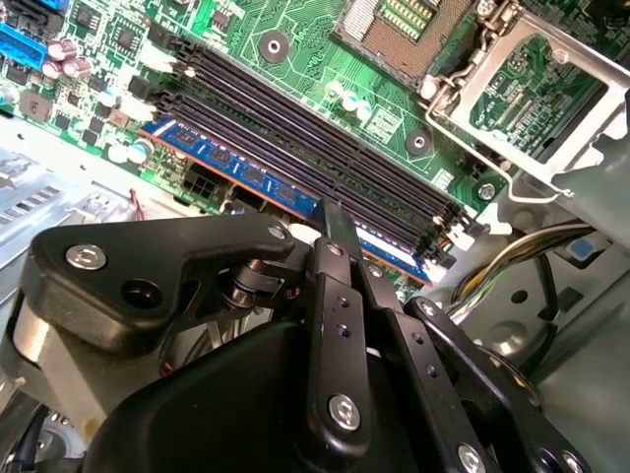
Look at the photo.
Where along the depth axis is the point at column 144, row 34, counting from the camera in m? Around 0.154 meters.
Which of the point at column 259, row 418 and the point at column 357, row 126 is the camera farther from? The point at column 357, row 126 is farther.
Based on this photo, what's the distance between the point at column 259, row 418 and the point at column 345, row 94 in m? 0.140 meters
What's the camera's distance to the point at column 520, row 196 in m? Close to 0.171 meters.
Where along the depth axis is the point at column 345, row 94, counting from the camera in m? Roughly 0.167 meters from the viewpoint.
